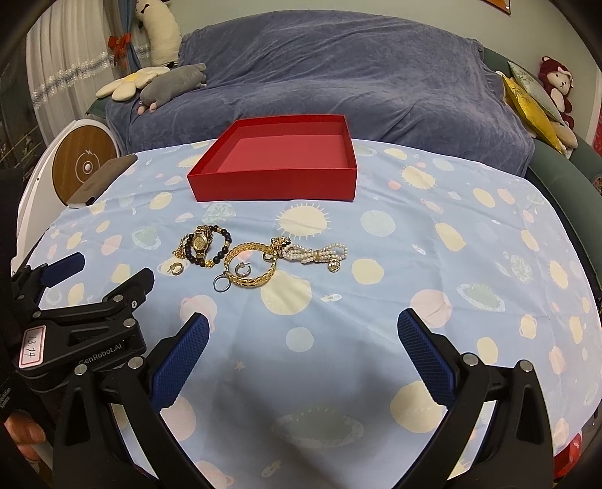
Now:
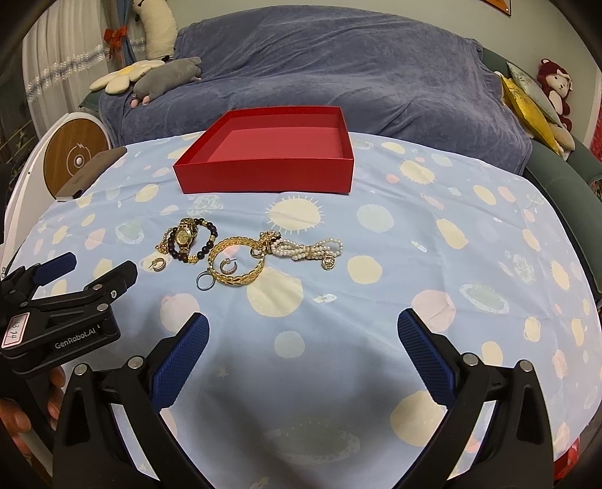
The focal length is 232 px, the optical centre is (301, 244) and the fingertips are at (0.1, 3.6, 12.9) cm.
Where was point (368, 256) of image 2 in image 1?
[371, 259]
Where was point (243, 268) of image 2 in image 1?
[257, 271]
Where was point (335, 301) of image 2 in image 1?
[340, 300]
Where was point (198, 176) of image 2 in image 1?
[210, 185]
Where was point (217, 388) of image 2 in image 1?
[233, 379]
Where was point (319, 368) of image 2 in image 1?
[326, 360]
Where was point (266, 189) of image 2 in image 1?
[275, 196]
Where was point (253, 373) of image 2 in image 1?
[265, 366]
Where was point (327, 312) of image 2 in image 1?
[333, 310]
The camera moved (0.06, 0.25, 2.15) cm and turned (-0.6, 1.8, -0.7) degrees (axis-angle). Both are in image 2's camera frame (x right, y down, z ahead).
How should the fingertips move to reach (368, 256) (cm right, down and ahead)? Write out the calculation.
Same point in image 1: (371, 259)
Lens distortion: small
Corrected for the turn = (371, 259) rotated by (0.6, -1.8, 0.7) degrees = (363, 257)
Parallax in x = 363 − 368 = -5 px, too small to triangulate
Depth ≈ 22.7 cm
Right of the camera ≈ 6.8 cm
Down from the camera ≈ 1.2 cm
Offset = (right, down, depth) − fingertips = (6.8, 1.2, 22.7) − (0.1, 3.6, 12.9) = (6.7, -2.4, 9.8) cm
Between the fingers? no
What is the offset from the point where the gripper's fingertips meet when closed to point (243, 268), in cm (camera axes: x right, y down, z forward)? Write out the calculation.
Same point in image 1: (257, 271)
Lens distortion: small
Corrected for the turn = (257, 271) rotated by (0.6, -1.8, 0.7) degrees = (249, 268)
Parallax in x = 249 − 243 = 6 px, too small to triangulate
Depth ≈ 21.9 cm
Right of the camera = (x − centre x) × depth / focal length = (243 − 301) × 21.9 / 232 = -5.5 cm
Down from the camera = (y − centre y) × depth / focal length = (268 − 244) × 21.9 / 232 = 2.3 cm
Offset = (right, down, depth) − fingertips = (-5.5, 2.3, 21.9) − (0.1, 3.6, 12.9) = (-5.6, -1.3, 9.0) cm
Between the fingers? no
